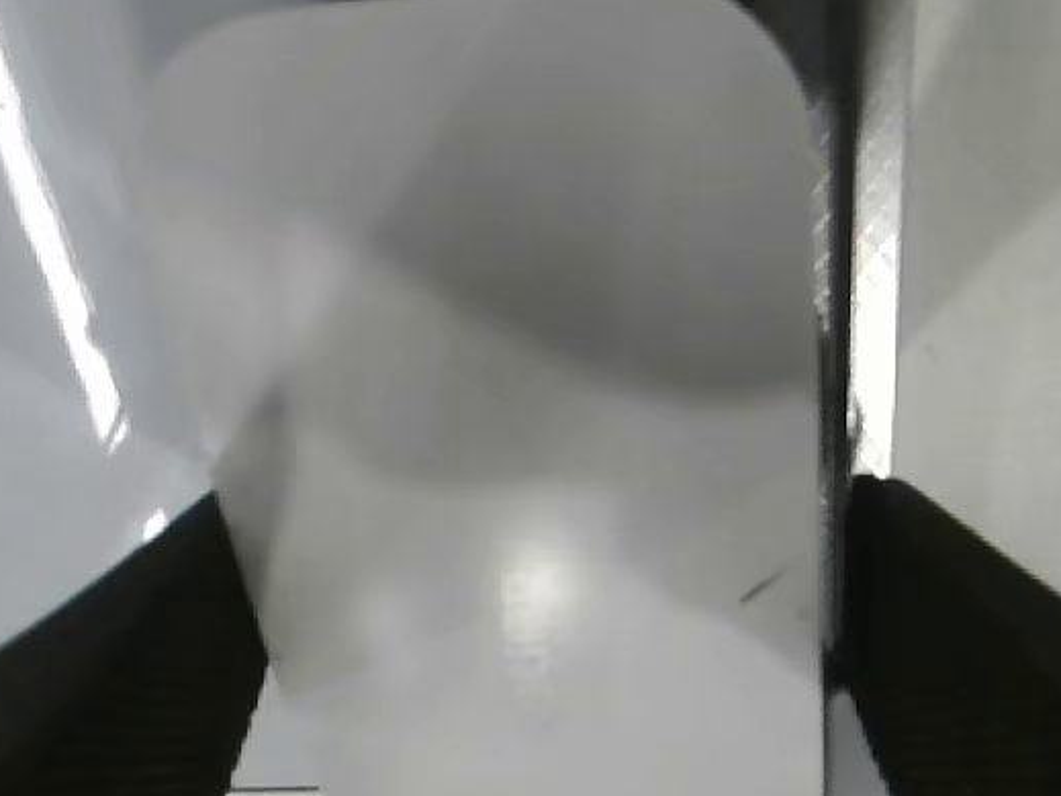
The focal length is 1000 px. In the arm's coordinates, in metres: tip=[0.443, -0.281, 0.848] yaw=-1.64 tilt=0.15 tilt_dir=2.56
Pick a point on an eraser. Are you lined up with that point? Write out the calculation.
Eraser: at (520, 457)
Where the gripper would land: (553, 545)
Error right in the image ≈ -0.002 m
Error up in the image ≈ 0.026 m
Image right, in the arm's axes = (cos(yaw), sin(yaw)) = (cos(-1.64), sin(-1.64)) = (-0.069, -0.998)
Image up, in the arm's axes = (-sin(yaw), cos(yaw)) = (0.998, -0.069)
Move = error right · image right + error up · image up = -0.002 · (-0.069, -0.998) + 0.026 · (0.998, -0.069) = (0.026, 0.000) m
New position = tip + move = (0.443, -0.281) + (0.026, 0.000) = (0.469, -0.281) m
Length of the move = √(0.026² + 0.000²) = 0.026 m
Lined up (within 0.02 m)? 0.026 ≥ 0.02, so no
